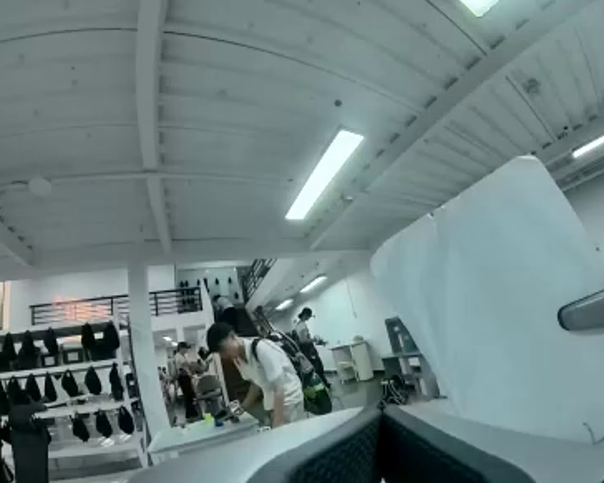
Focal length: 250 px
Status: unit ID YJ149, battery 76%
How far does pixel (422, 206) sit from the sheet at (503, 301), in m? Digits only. 3.77
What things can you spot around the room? People, a backpack, a table, racks of dark items, ceiling lights, a railing
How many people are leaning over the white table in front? One person is leaning over it.
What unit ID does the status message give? The unit ID is YJ149.
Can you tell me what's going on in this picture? A person in a white top with a backpack leans over a table in a large, bright room with dark items on racks, while others stand farther back.
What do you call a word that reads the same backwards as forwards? A palindrome
